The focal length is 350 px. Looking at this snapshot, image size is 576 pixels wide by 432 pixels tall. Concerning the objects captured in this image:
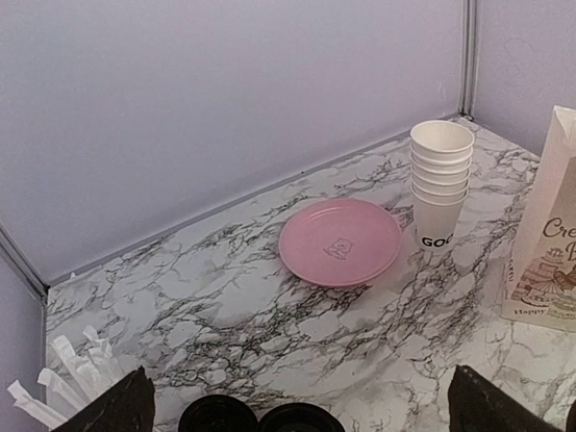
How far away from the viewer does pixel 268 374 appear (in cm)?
42.7

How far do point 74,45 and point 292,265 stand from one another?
1.681 ft

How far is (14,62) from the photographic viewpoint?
420 millimetres

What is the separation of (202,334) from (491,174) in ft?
2.098

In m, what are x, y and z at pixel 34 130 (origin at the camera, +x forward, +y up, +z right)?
(0.495, 0.147, -0.444)

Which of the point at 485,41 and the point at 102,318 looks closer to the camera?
the point at 102,318

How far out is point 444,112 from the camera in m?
0.897

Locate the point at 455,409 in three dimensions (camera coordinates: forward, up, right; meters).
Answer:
(0.085, -0.057, 0.049)

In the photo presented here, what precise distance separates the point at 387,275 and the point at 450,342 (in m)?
0.146

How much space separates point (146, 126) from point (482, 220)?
0.630 m

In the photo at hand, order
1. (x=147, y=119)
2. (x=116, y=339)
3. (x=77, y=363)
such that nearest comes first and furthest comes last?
1. (x=77, y=363)
2. (x=116, y=339)
3. (x=147, y=119)

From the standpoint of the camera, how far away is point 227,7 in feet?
1.760

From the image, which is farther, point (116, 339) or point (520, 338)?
point (116, 339)

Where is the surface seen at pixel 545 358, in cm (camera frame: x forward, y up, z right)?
(35.2, -19.0, 33.8)

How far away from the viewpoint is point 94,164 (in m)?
0.579

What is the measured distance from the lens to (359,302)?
491mm

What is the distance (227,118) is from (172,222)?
244mm

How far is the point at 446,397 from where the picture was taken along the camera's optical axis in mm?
356

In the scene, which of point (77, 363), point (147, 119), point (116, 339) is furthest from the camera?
point (147, 119)

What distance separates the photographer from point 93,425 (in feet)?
0.206

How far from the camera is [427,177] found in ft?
1.453

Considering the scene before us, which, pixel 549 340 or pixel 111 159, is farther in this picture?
pixel 111 159

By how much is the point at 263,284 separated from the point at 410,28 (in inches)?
25.81
